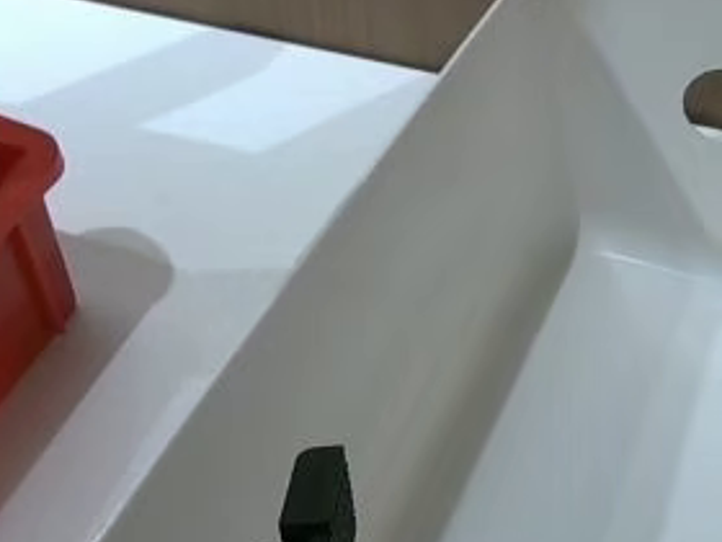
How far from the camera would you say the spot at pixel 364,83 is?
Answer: 46.9 cm
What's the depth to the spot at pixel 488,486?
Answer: 32.7 cm
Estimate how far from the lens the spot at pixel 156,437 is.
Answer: 34.8 cm
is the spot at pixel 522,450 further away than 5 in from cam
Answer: yes
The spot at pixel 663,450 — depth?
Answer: 32.7 cm
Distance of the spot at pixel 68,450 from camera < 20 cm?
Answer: no
